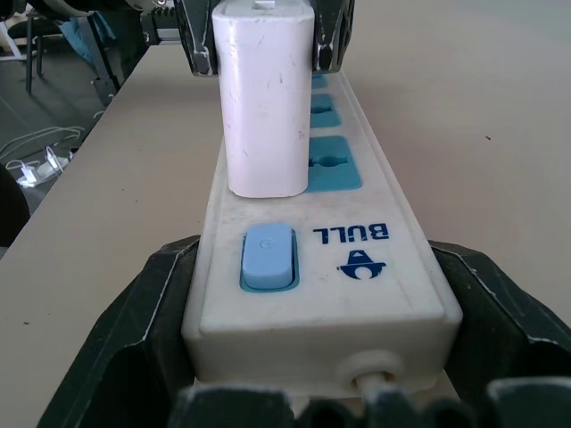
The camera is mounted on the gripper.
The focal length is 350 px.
The range from the camera to the power strip @ x=358, y=294 is 71 millimeters.
The distance between the lens and point x=313, y=228 is 87 millimeters.
The estimated depth of point x=330, y=187 from the camera is 99 millimeters.
The camera is separated from point x=332, y=233 by 85 millimeters.
